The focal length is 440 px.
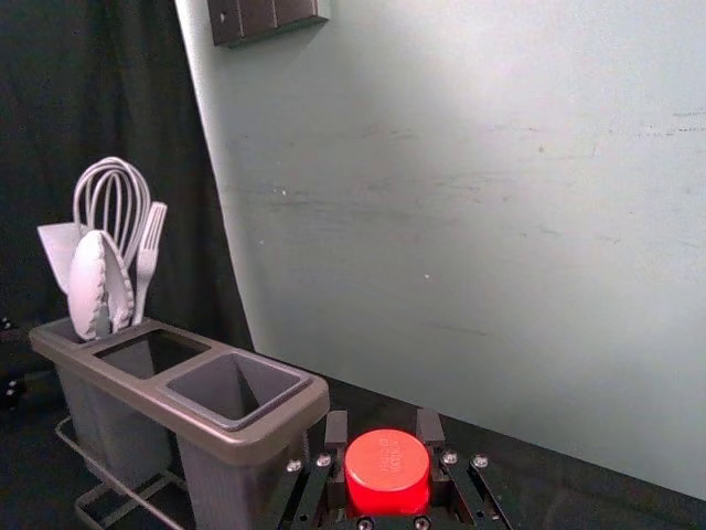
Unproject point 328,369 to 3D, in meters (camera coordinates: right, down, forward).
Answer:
(-0.053, 0.228, 0.960)

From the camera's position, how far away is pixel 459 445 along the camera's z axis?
1.319 feet

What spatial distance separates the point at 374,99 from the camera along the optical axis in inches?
28.26

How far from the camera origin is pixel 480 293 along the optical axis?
705mm

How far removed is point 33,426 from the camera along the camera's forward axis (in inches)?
18.22

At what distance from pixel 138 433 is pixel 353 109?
0.603 m

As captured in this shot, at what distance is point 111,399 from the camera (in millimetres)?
293

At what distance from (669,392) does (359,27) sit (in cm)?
71.0

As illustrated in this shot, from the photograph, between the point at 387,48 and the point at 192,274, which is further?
the point at 192,274

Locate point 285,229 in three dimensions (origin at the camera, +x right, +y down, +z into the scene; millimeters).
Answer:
(-142, -78, 922)

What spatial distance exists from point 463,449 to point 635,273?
361mm

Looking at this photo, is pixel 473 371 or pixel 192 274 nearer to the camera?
pixel 473 371

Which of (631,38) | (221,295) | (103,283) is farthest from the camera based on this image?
(221,295)

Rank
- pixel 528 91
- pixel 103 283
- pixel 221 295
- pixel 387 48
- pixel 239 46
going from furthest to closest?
pixel 221 295 > pixel 239 46 > pixel 387 48 > pixel 528 91 > pixel 103 283

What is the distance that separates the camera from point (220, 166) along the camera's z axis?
0.974 meters

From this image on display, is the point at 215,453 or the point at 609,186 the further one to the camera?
the point at 609,186

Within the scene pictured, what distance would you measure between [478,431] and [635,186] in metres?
0.373

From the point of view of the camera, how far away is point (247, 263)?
1.024m

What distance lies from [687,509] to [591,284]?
33.8 cm

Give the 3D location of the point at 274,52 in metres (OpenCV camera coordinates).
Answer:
(-0.146, -0.400, 0.810)

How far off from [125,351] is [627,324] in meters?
0.613

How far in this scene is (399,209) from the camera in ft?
2.451

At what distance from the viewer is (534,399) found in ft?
2.305
